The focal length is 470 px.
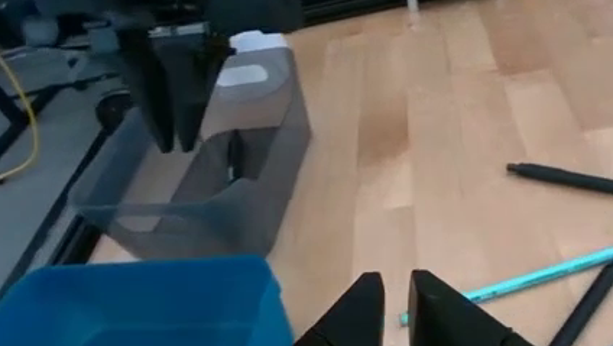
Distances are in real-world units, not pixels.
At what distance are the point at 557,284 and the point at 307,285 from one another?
167 millimetres

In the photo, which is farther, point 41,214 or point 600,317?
point 41,214

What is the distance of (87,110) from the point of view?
2.684 metres

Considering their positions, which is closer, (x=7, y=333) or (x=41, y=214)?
(x=7, y=333)

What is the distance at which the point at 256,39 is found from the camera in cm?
50.8

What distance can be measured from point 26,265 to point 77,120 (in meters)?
1.031

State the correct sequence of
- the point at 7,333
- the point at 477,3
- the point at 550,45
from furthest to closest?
the point at 477,3 → the point at 550,45 → the point at 7,333

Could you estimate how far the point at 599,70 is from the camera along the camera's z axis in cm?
41.2

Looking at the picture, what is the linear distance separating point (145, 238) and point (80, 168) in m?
2.098

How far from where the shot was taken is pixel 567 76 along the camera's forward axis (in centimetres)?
42.0

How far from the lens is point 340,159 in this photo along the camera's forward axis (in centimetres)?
42.7

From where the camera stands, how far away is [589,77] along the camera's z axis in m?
0.409

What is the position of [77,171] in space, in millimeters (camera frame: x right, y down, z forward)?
(-1030, -1, 2234)

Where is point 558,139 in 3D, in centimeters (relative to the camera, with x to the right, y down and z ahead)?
(20.5, -2.8, 36.4)

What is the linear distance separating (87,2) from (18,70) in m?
3.607

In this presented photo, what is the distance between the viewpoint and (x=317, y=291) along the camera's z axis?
326mm

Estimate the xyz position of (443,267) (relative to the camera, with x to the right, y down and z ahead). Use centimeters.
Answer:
(9.4, 6.4, 31.0)

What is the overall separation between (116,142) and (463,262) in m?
0.290

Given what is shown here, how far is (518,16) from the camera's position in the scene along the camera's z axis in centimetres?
52.2

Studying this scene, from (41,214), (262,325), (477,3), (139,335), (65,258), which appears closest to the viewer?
(262,325)

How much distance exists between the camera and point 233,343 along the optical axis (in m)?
0.315

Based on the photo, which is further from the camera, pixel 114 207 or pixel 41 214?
pixel 41 214

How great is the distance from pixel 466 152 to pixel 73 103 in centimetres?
284.2
